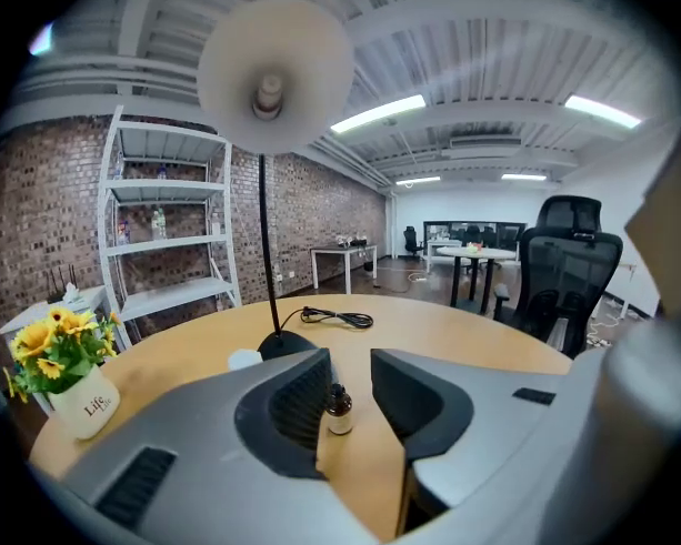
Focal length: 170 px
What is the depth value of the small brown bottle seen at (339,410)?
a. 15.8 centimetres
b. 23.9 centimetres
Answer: a
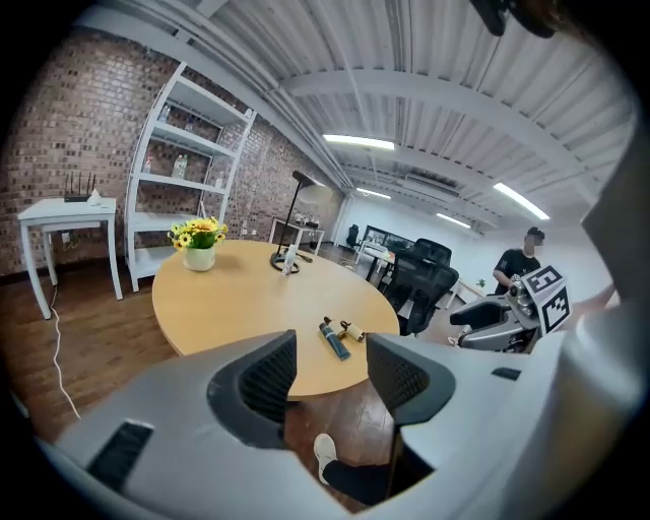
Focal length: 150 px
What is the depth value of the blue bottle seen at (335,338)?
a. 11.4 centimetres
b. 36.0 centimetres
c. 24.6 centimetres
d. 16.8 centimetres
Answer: b
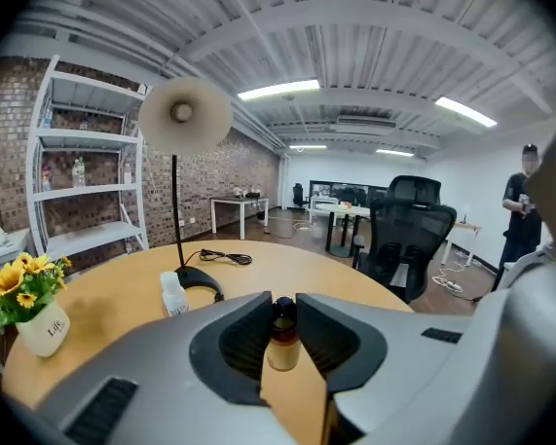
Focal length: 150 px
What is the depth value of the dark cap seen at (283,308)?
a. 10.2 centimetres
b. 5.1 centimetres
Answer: a
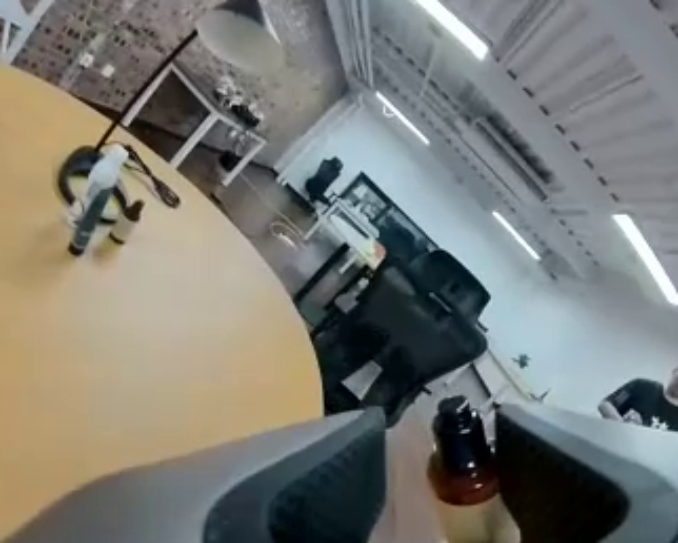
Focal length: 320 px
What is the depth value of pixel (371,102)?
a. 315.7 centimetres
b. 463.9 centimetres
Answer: b
